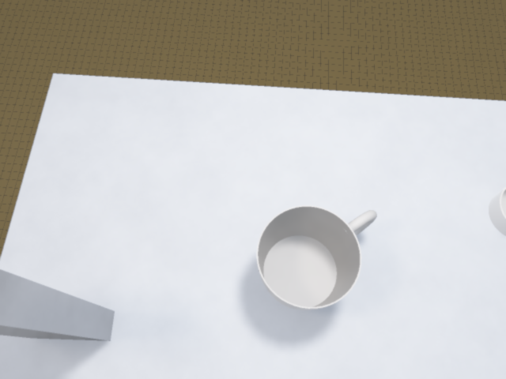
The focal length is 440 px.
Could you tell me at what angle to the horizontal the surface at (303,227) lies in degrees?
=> 83 deg
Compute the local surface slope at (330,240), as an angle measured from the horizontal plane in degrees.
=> 83 deg
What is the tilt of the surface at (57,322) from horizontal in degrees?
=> 90 deg
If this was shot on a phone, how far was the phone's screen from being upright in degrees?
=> 68 deg
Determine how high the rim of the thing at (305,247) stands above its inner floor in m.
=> 0.074 m
